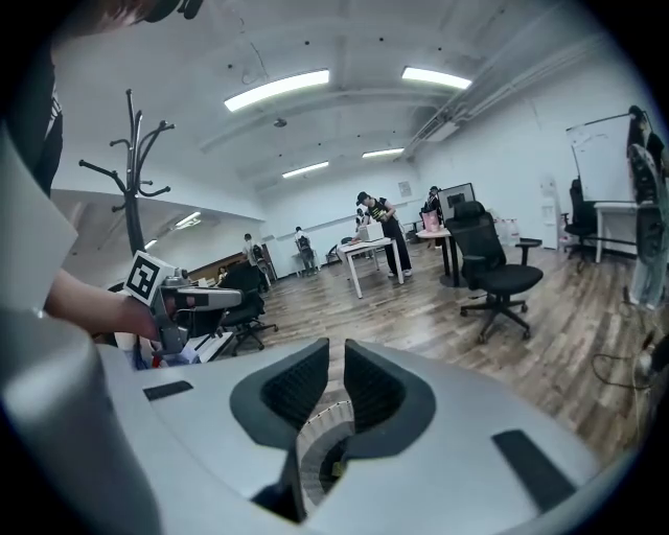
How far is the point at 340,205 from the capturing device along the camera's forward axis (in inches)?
197.53

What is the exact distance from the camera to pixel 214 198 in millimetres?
2442

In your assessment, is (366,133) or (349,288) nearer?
(349,288)

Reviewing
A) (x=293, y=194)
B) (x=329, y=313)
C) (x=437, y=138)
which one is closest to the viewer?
(x=329, y=313)

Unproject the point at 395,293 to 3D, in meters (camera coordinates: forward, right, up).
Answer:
(2.140, 0.824, -0.397)

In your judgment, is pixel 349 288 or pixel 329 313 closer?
pixel 329 313

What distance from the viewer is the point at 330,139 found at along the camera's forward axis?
333.0cm

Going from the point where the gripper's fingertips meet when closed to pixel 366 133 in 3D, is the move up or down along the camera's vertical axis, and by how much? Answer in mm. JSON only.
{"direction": "up", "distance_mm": 3444}

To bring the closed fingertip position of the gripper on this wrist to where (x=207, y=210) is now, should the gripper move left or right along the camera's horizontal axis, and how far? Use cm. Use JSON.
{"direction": "left", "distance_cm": 232.2}

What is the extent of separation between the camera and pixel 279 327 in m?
2.064

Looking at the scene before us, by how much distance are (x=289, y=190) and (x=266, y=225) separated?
136.5 centimetres

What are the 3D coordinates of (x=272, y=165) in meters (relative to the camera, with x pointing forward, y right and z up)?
(3.674, -1.754, 2.689)

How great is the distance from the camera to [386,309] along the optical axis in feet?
5.925

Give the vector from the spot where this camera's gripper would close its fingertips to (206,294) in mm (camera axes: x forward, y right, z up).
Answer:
(93, -194, 8)

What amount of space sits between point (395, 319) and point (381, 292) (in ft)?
2.495

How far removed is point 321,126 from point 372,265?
343.6 centimetres

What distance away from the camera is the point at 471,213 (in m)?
1.217

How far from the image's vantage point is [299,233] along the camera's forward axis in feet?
15.748

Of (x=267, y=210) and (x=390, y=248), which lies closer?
(x=390, y=248)

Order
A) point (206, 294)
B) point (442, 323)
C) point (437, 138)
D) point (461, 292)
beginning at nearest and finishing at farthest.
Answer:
point (206, 294), point (442, 323), point (461, 292), point (437, 138)

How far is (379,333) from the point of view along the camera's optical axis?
1.425m

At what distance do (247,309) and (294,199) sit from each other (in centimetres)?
410.7

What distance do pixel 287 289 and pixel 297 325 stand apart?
77.27 inches

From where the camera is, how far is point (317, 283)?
3.697 m

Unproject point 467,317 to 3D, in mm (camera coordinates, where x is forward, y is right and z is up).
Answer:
(1180, 1209, -483)

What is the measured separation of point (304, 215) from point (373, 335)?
14.726ft

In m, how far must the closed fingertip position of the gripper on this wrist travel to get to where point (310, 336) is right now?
1.774
